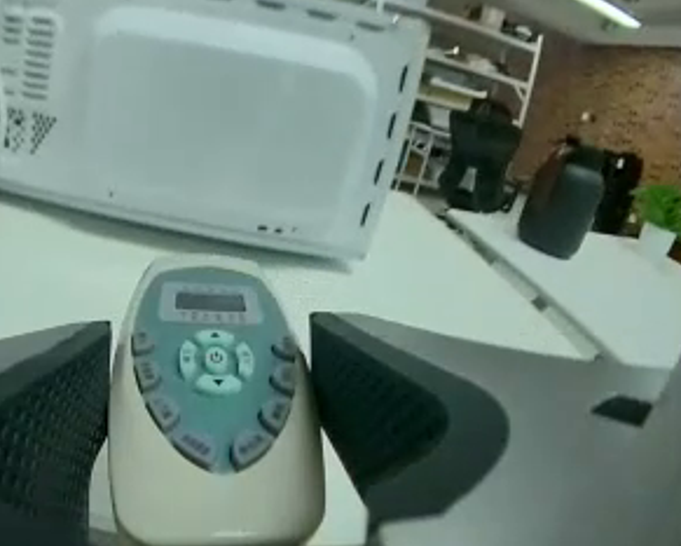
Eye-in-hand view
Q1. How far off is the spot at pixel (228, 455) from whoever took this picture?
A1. about 8.2 centimetres

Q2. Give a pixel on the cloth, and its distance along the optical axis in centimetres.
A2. not found

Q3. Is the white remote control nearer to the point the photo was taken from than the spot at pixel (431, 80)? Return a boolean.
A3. true

